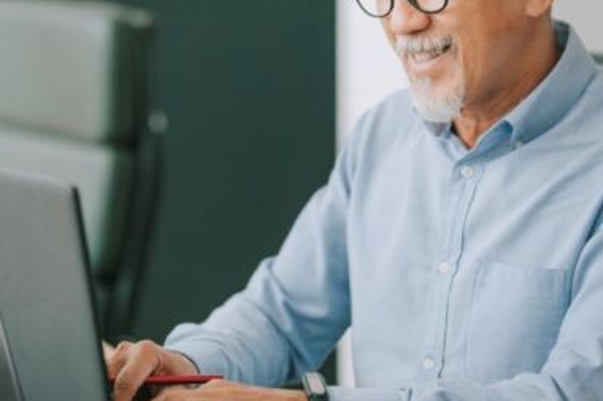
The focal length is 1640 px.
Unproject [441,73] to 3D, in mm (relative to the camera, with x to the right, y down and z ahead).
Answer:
(156, -141, 1832)

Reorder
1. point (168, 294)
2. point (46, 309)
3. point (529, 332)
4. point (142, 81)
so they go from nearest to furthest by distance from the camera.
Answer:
point (46, 309)
point (529, 332)
point (142, 81)
point (168, 294)

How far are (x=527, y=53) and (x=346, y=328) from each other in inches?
17.0

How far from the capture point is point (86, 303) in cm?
138

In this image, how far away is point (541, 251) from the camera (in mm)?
1760

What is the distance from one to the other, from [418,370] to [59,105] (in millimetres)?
950

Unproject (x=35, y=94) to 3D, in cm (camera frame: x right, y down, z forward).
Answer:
(-43, -17, 260)

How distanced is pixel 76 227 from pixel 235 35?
246cm

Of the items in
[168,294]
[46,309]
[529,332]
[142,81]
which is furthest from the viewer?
[168,294]

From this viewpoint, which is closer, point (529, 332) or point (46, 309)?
point (46, 309)

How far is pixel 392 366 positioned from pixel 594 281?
0.30 m

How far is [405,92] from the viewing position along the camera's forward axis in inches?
79.7

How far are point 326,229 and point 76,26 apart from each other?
0.69 m

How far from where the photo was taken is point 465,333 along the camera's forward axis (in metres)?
1.79

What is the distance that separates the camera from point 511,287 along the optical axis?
1.76 metres

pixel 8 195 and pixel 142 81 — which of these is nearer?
pixel 8 195

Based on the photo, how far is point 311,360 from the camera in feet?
6.62

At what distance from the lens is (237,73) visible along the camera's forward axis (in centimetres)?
380

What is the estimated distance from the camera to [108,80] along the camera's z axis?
8.12 feet

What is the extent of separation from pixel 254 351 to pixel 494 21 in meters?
0.47

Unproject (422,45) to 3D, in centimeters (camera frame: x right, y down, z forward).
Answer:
(14, -17, 184)

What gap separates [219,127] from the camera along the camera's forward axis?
381 centimetres

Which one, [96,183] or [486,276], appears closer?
[486,276]
